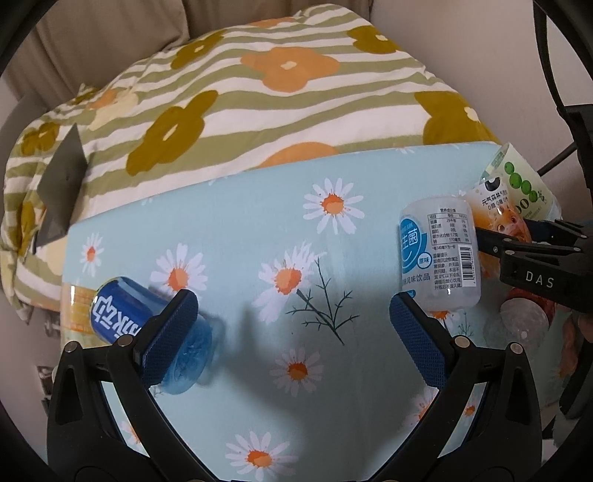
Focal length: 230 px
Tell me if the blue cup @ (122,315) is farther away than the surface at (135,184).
no

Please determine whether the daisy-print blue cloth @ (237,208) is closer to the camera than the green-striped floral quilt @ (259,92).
yes

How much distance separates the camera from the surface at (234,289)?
approximately 17.5 cm

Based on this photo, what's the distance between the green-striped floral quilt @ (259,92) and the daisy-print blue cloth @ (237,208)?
approximately 44.9 cm

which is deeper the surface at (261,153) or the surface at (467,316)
the surface at (261,153)

